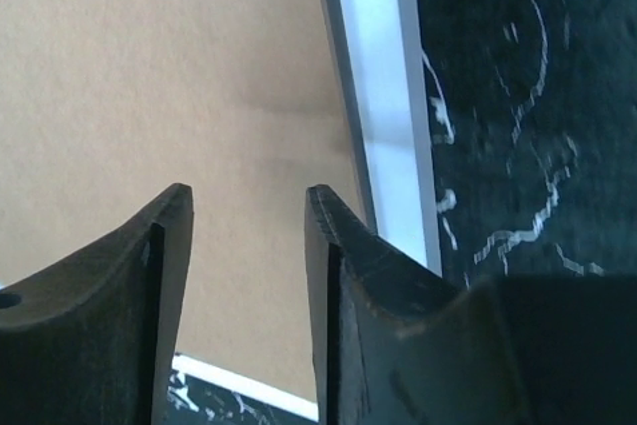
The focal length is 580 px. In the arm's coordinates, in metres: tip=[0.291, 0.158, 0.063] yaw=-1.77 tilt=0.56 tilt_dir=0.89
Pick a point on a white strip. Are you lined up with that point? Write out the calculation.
White strip: at (237, 382)
Spot straight below the gripper: (304, 126)
Offset right in the picture ≈ -0.034 m
Offset up in the picture ≈ -0.176 m
Picture right, in the arm's axes = (cos(yaw), sin(yaw)) = (cos(-1.77), sin(-1.77)) = (-0.198, -0.980)
Picture up, in the arm's axes = (-sin(yaw), cos(yaw)) = (0.980, -0.198)
Move = offset right · picture right + offset up · picture up = -0.034 · (-0.198, -0.980) + (-0.176) · (0.980, -0.198) = (-0.166, 0.068) m
Target = tip + move = (0.291, 0.158) + (-0.166, 0.068) = (0.125, 0.226) m
Length of the move = √((-0.166)² + 0.068²) = 0.179 m
Lined up (within 0.02 m)? 0.179 ≥ 0.02, so no
